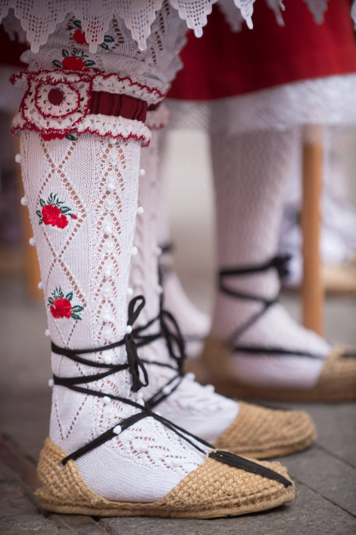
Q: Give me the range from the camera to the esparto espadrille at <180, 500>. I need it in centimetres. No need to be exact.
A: Seen from the camera, the esparto espadrille at <180, 500> lies at a depth of 85 centimetres.
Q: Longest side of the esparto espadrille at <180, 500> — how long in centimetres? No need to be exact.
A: The physical length of the esparto espadrille at <180, 500> comes to roughly 24 centimetres.
